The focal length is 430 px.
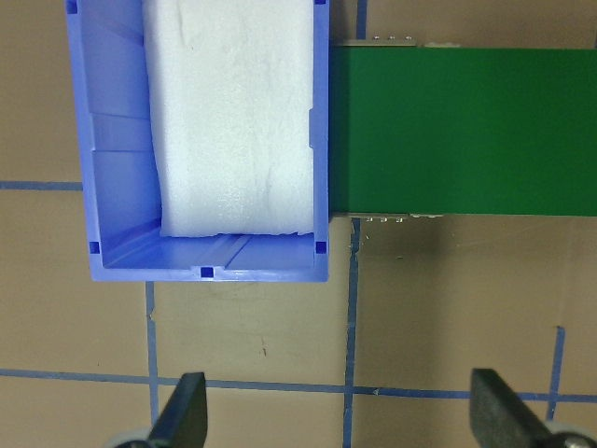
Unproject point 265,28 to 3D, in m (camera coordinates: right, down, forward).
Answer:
(-0.035, -0.192, 0.422)

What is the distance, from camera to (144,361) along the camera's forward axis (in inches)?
20.95

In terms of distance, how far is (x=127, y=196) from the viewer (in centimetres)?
40.6

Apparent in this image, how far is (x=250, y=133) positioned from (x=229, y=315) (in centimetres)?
21.7

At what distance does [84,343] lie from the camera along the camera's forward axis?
1.746 feet

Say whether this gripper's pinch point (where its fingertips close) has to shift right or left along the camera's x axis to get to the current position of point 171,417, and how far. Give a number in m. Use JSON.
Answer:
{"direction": "left", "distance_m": 0.047}

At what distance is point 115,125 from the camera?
1.265ft

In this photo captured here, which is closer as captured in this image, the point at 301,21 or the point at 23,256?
the point at 301,21

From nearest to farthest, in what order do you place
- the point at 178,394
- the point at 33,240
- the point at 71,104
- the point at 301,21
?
the point at 178,394
the point at 301,21
the point at 71,104
the point at 33,240

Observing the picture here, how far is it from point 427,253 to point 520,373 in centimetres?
18.5

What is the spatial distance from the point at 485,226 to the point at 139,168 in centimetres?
37.3

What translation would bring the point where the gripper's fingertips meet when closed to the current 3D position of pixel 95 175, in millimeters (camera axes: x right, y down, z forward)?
(-182, -99, 197)

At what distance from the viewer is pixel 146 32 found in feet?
1.410

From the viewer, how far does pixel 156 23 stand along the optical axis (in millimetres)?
428

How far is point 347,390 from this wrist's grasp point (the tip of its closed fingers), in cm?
39.2

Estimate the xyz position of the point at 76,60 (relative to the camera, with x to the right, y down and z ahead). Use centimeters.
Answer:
(-17.7, -13.1, 34.1)

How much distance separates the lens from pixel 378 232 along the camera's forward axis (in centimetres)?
48.7

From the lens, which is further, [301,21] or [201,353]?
[201,353]

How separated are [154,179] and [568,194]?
0.407 meters

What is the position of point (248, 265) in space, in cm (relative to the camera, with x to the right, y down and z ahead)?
(-4.5, 3.4, 37.4)

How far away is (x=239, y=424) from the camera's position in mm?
540

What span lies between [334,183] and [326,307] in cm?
16.8

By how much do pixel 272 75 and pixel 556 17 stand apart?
0.294 metres

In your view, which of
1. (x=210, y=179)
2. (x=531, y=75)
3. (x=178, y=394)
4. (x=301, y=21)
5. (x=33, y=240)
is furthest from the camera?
(x=33, y=240)

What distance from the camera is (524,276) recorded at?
48.7cm

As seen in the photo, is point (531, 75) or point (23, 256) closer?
point (531, 75)

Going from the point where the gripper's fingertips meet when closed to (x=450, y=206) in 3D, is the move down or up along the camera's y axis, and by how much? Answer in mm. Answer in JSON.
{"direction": "up", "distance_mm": 75}
